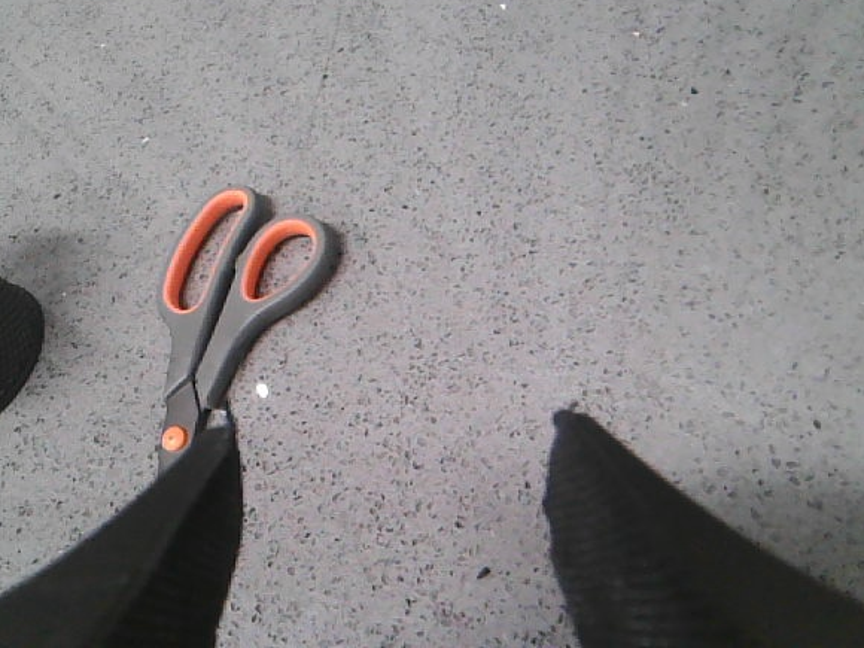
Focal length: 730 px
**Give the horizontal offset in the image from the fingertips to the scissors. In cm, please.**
left 7.5

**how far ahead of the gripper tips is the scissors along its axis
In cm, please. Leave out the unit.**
18.3

